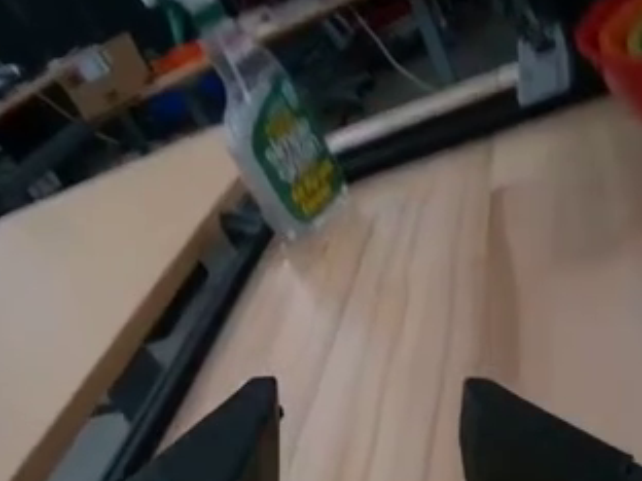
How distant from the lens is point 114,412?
573 millimetres

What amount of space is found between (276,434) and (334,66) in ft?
12.042

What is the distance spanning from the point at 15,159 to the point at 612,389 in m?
3.863

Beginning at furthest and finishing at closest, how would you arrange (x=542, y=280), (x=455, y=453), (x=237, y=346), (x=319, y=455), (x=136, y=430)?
(x=237, y=346) > (x=136, y=430) > (x=542, y=280) > (x=319, y=455) > (x=455, y=453)

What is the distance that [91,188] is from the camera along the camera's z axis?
1.212 m

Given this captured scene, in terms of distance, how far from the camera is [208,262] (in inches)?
28.39

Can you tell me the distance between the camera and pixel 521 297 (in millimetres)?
445

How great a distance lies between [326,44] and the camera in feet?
11.807

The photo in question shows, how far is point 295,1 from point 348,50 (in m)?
0.792

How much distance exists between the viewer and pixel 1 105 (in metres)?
3.505

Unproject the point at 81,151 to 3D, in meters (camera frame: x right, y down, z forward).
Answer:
(-1.409, -0.521, 3.976)

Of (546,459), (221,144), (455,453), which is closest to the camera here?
(546,459)

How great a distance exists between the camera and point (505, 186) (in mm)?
586

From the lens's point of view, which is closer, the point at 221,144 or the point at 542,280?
the point at 542,280

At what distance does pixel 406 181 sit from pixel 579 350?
13.44 inches

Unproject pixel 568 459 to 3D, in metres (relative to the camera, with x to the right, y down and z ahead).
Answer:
(0.028, 0.025, 0.074)

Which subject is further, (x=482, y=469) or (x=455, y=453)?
(x=455, y=453)

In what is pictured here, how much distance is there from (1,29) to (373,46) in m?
2.797

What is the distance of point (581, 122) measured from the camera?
619mm

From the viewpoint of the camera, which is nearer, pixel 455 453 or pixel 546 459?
pixel 546 459

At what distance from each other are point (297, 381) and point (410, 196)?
24.9 cm

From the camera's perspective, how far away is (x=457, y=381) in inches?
15.95

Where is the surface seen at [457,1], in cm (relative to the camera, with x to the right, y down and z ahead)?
(71.3, -124.2, 356.6)
